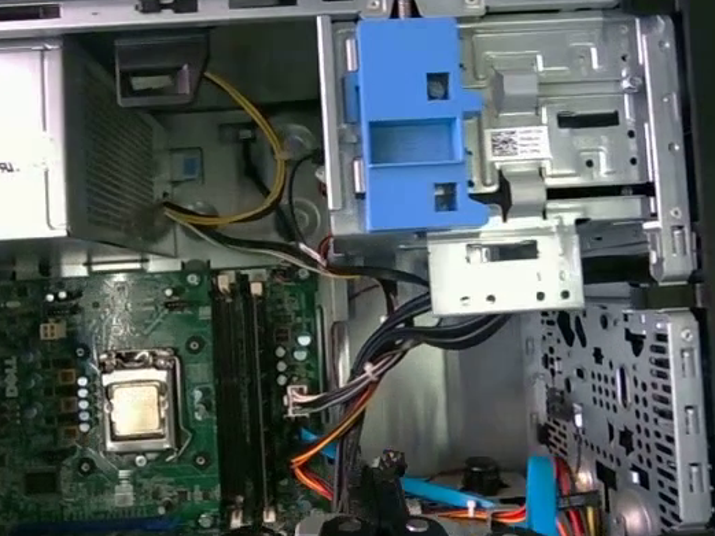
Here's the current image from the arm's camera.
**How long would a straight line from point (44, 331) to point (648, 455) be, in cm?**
34.6

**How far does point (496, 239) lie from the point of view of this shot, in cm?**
21.6

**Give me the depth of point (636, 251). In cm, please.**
23.5

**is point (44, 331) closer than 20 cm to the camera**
No.

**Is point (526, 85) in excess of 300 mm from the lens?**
No.

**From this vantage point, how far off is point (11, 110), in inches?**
8.3

